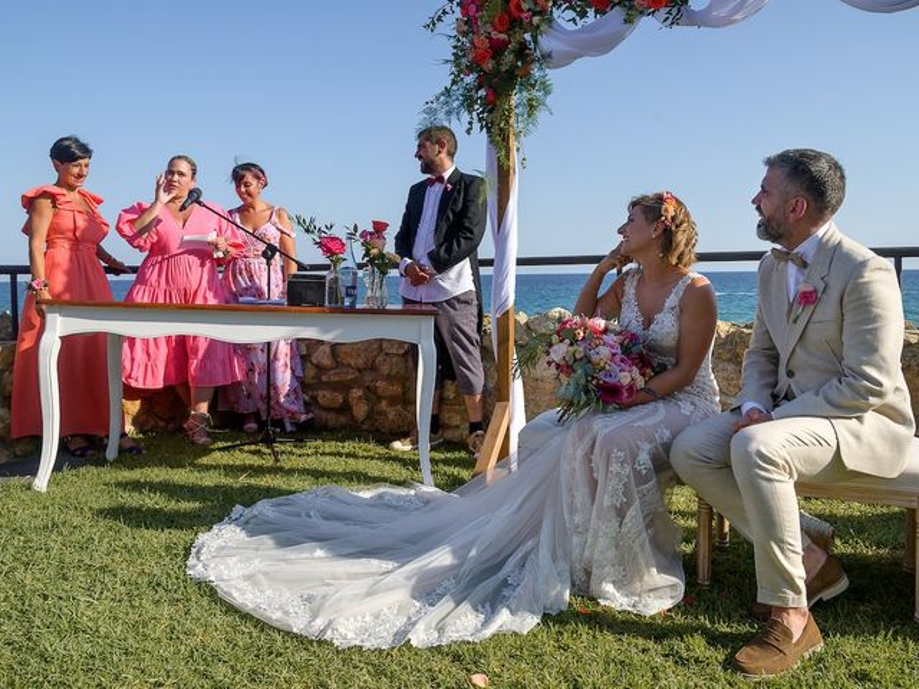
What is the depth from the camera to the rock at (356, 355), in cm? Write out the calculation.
Opposite edges: (333, 354), (379, 351)
True size across the line of sight ≈ 36.1 cm
Size in pixels = √((379 - 333)² + (354 - 351)²) = 46 px
Focal length ≈ 820 px
Depth = focal length × true size / size in pixels = 820 × 36.1 / 46 = 643.5 cm
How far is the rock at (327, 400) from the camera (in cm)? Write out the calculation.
Opposite edges: (314, 398), (345, 400)
True size across the line of sight ≈ 23.6 cm
Size in pixels = √((345 - 314)² + (400 - 398)²) = 31 px
Depth = focal length × true size / size in pixels = 820 × 23.6 / 31 = 624.3 cm
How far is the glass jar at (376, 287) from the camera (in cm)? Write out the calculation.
Opposite edges: (375, 267), (375, 308)
True size across the line of sight ≈ 24.9 cm
Size in pixels = 308 - 267 = 41 px
Depth = focal length × true size / size in pixels = 820 × 24.9 / 41 = 498.0 cm
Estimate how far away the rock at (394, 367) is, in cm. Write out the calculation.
Opposite edges: (375, 366), (413, 366)
True size across the line of sight ≈ 28.7 cm
Size in pixels = 413 - 375 = 38 px
Depth = focal length × true size / size in pixels = 820 × 28.7 / 38 = 619.3 cm
